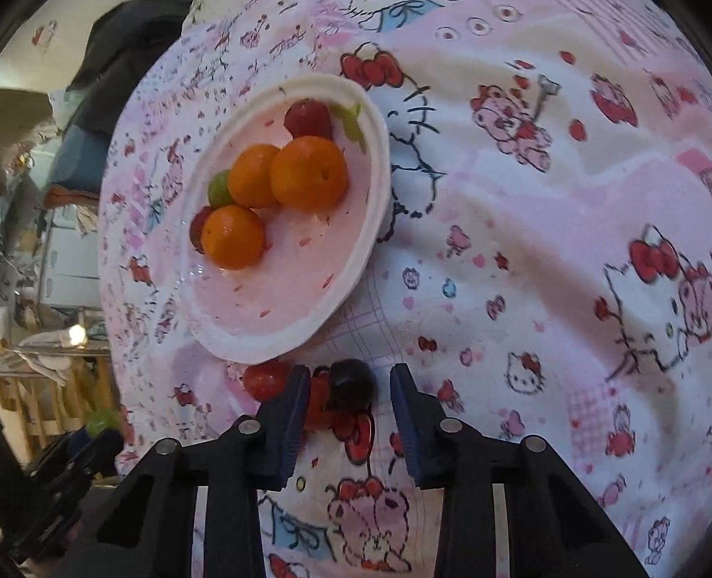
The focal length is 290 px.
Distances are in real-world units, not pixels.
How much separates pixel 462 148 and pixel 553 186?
0.05 metres

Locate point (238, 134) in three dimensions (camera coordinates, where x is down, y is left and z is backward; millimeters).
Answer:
(-130, 97, -200)

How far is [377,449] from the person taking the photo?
0.404 ft

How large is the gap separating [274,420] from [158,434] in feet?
0.94

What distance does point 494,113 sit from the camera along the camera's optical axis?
10.9 centimetres

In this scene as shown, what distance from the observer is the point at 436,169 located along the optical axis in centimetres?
12.8

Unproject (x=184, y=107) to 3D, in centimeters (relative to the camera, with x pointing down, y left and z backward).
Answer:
(-25.2, 23.2, -28.3)

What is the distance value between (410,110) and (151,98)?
509 mm

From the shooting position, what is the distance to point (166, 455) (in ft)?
0.19

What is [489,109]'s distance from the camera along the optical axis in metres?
0.11

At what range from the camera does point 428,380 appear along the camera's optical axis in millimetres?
122

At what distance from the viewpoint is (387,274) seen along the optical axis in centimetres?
13.6

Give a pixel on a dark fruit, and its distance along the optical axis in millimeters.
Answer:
(351, 380), 127 millimeters

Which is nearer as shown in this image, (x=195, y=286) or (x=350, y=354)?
(x=350, y=354)

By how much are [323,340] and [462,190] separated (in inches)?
4.02

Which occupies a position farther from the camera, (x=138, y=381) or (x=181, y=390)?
(x=138, y=381)

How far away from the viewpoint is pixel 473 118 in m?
0.12

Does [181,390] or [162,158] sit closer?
[181,390]
